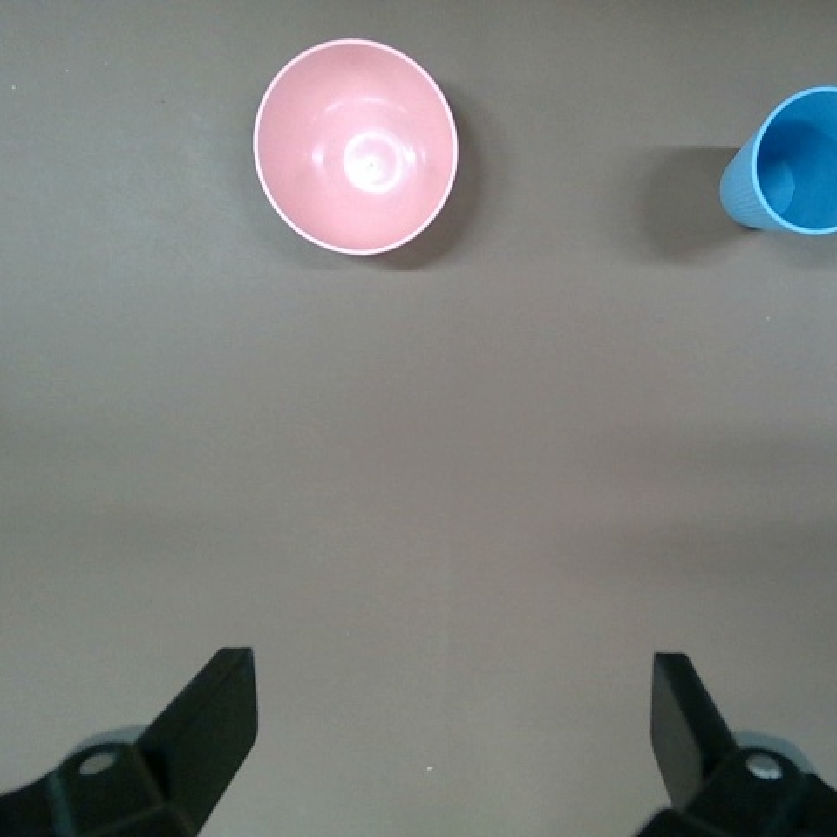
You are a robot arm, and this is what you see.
Confirm or deny: the pink bowl @ (356, 147) is wider than 9 cm.
[A] Yes [B] No
[A] Yes
Checking: how far is the pink bowl @ (356, 147) from my camera right now?
[A] 48.1 cm [B] 24.7 cm [C] 6.5 cm [D] 12.7 cm
[A] 48.1 cm
